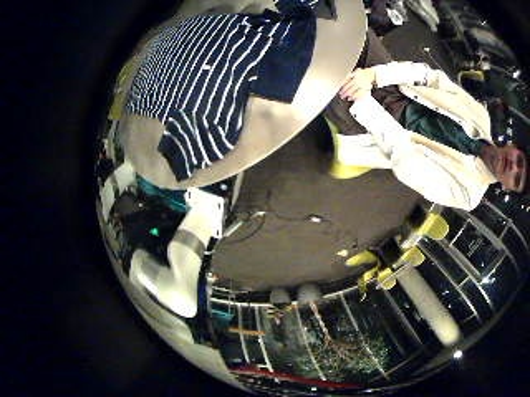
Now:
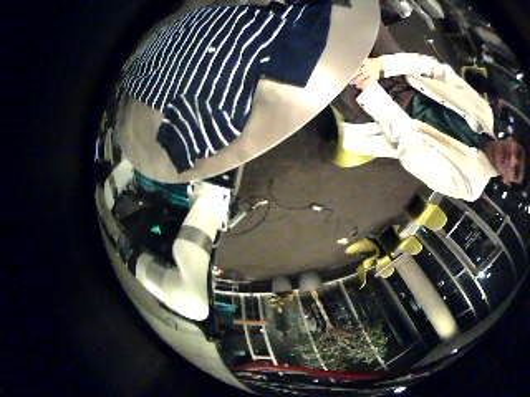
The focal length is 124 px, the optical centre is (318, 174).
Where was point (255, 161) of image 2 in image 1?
[252, 172]
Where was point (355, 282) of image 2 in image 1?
[355, 294]
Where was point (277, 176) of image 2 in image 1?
[275, 187]
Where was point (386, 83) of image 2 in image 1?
[379, 94]
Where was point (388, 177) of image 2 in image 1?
[388, 189]
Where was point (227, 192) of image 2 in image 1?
[221, 201]
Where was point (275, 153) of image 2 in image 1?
[272, 165]
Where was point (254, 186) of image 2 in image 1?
[252, 197]
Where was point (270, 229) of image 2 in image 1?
[268, 239]
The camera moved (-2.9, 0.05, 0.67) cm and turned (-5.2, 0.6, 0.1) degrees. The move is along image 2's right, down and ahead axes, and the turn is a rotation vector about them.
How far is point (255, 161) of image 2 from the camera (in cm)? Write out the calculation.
In image 1: (252, 172)
Lens distortion: small
With the camera's turn undone = (252, 172) rotated by (5.2, -0.6, -0.1) degrees = (250, 161)
Shift in x = 250 − 255 = -5 px, too small to triangulate
Depth ≈ 96.9 cm
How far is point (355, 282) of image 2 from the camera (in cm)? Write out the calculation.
In image 1: (355, 294)
Lens distortion: too large to triangulate
Depth ≈ 273.3 cm
